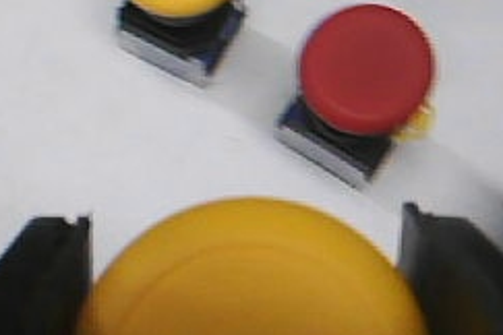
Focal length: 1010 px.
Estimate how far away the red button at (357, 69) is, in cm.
27.5
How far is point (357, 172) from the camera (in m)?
0.321
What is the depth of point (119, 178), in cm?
34.1
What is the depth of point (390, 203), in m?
0.342
